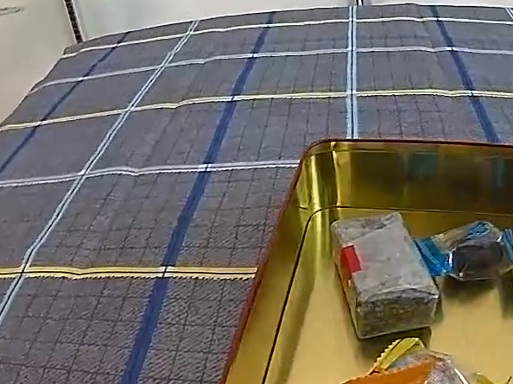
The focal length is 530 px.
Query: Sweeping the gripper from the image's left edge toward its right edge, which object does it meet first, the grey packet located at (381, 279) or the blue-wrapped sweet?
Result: the grey packet
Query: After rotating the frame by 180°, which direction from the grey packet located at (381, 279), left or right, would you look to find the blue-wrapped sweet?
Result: left
